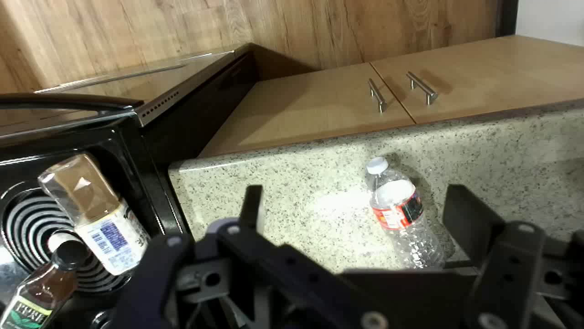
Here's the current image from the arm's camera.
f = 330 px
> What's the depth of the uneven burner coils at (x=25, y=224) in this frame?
50.7 cm
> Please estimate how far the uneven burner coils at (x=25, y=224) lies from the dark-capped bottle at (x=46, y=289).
10.6 cm
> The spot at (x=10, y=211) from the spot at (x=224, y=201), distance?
31.7 cm
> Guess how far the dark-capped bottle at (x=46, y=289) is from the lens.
48.3 cm
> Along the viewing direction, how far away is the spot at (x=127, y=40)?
128.9 cm
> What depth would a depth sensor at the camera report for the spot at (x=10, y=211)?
50.5 cm
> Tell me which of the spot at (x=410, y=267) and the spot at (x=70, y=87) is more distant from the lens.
The spot at (x=70, y=87)
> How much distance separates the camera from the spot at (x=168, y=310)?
8.1 cm
